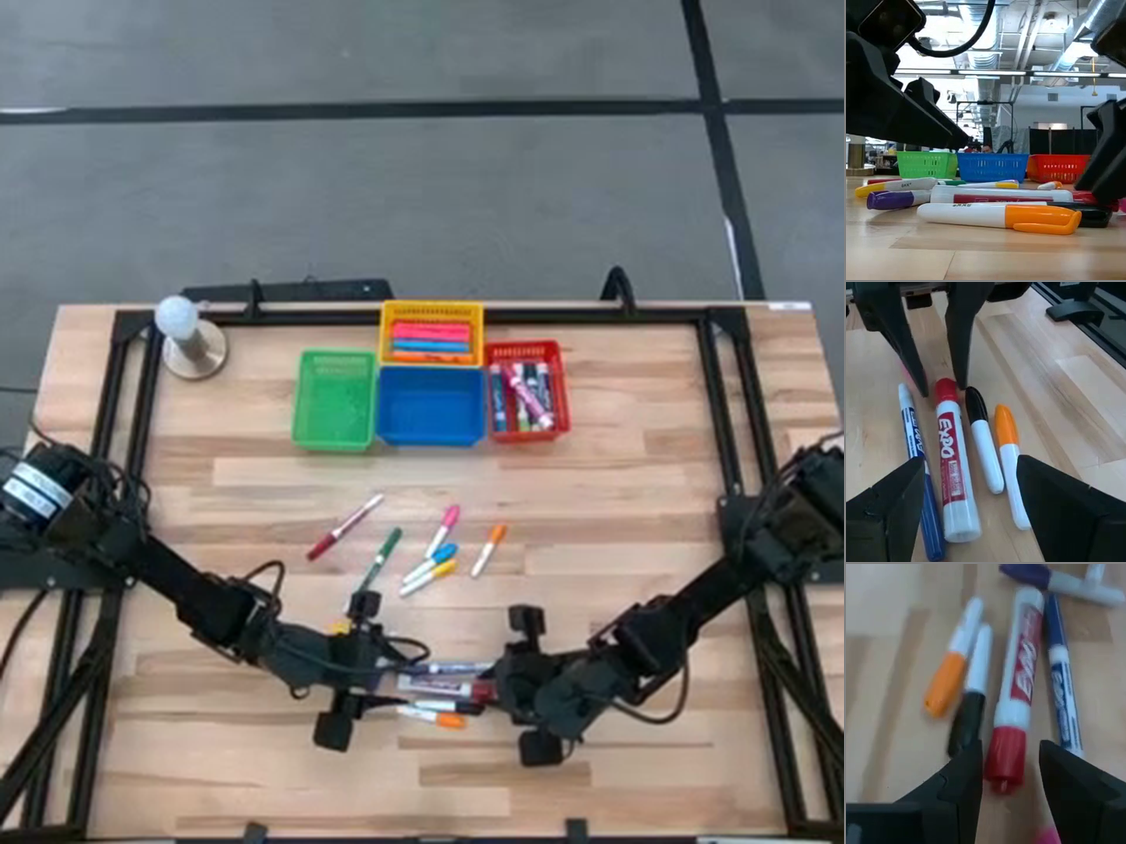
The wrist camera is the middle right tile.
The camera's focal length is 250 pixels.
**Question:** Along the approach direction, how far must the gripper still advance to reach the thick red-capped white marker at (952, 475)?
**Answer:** 2.5 cm or so.

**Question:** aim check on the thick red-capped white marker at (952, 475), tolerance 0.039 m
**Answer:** Yes

